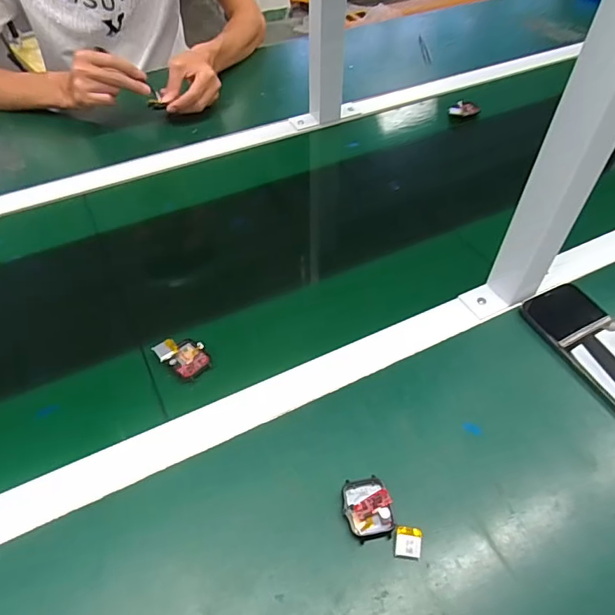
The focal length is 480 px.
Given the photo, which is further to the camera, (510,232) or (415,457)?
(510,232)

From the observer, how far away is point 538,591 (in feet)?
1.186

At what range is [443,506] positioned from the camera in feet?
1.309

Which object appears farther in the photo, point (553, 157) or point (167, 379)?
point (167, 379)

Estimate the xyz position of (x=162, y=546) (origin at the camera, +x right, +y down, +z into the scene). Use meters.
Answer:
(-0.115, 0.188, 0.381)

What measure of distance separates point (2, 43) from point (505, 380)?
111.4 centimetres

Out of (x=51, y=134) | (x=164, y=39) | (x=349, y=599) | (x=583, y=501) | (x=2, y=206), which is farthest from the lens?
(x=164, y=39)

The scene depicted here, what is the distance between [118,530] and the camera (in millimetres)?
389

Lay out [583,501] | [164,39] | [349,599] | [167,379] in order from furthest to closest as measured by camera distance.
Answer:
1. [164,39]
2. [167,379]
3. [583,501]
4. [349,599]

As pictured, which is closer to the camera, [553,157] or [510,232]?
[553,157]

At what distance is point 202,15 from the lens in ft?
3.331

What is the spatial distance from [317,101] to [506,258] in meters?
0.408

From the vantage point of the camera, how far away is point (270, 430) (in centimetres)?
43.8

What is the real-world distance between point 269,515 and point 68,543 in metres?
0.159

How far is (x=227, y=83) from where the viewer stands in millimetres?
898

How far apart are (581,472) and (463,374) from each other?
12.7cm

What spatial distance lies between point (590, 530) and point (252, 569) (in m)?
0.271

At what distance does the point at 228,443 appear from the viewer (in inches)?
17.04

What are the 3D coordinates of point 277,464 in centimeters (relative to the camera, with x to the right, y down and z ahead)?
(-2.6, 13.7, 41.9)

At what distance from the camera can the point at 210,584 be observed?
1.190 ft

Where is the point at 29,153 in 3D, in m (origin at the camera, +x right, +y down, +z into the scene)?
(-0.498, -0.276, 0.862)

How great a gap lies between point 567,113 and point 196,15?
899 millimetres

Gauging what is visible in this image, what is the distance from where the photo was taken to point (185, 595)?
0.358 m
